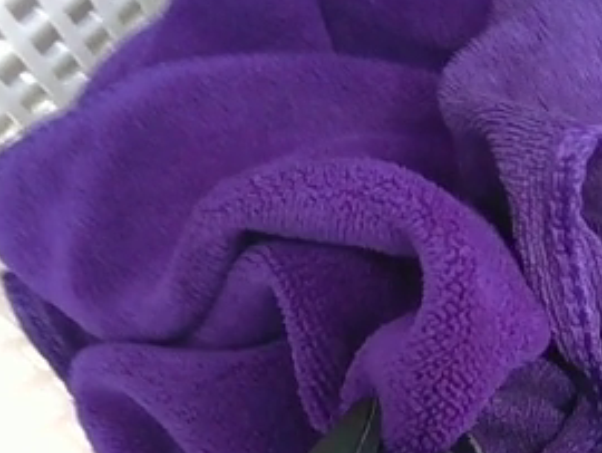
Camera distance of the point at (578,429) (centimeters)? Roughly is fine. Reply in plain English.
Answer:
I'd estimate 14 cm.
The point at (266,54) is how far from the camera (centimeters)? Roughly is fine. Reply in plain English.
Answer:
Approximately 20 cm.
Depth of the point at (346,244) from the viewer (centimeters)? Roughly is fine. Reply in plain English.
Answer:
15 cm or so.
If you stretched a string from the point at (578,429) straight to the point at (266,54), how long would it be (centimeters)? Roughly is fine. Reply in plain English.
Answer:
Close to 11 cm.
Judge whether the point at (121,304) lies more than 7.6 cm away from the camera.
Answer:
yep
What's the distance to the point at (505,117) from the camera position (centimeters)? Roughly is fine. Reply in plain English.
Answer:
The camera is 15 cm from the point at (505,117).
